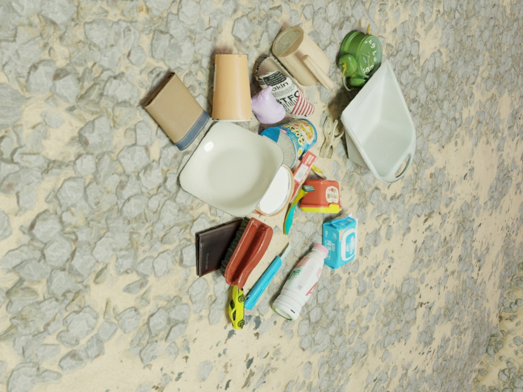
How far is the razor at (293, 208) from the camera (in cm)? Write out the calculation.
Edges: (311, 185), (283, 233)
True span parallel to the image plane ≈ 13.0 cm
Span in pixels = √((311 - 283)² + (233 - 185)²) = 56 px
Focal length ≈ 550 px
Depth = focal length × true span / span in pixels = 550 × 13.0 / 56 = 127.7 cm
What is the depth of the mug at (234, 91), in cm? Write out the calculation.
Edges: (232, 54), (232, 121)
True span parallel to the image plane ≈ 12.7 cm
Span in pixels = 121 - 54 = 67 px
Depth = focal length × true span / span in pixels = 550 × 12.7 / 67 = 104.3 cm
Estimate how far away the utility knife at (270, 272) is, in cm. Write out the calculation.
Edges: (288, 243), (245, 308)
True span parallel to the image plane ≈ 18.2 cm
Span in pixels = √((288 - 245)² + (308 - 243)²) = 78 px
Depth = focal length × true span / span in pixels = 550 × 18.2 / 78 = 128.3 cm
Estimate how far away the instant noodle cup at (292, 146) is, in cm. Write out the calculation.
Edges: (282, 161), (317, 134)
True span parallel to the image plane ≈ 9.6 cm
Span in pixels = √((317 - 282)² + (161 - 134)²) = 44 px
Depth = focal length × true span / span in pixels = 550 × 9.6 / 44 = 120.0 cm
